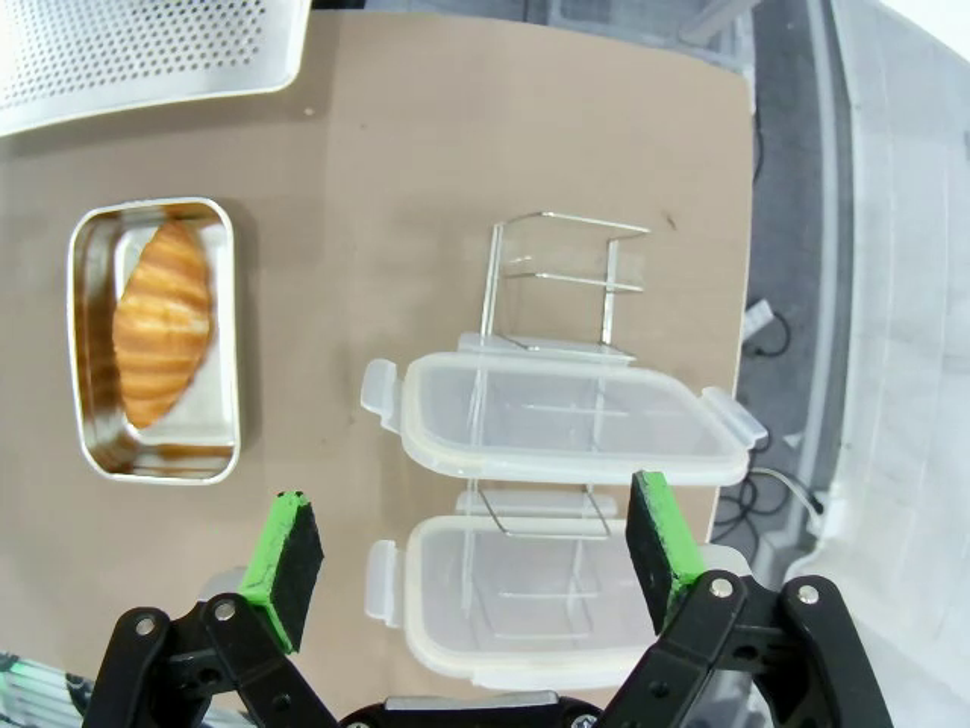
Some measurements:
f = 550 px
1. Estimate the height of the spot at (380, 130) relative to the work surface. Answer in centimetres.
0.0
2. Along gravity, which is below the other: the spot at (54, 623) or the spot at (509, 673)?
spot at (54, 623)
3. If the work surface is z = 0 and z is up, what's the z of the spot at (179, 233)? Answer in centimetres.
2.3
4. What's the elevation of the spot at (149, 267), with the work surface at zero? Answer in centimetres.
3.8
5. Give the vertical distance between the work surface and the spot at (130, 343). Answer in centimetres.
4.9
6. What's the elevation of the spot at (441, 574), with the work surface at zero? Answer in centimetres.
8.2
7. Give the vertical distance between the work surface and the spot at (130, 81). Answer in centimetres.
2.8
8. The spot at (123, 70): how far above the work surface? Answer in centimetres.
2.8
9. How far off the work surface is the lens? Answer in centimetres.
38.9
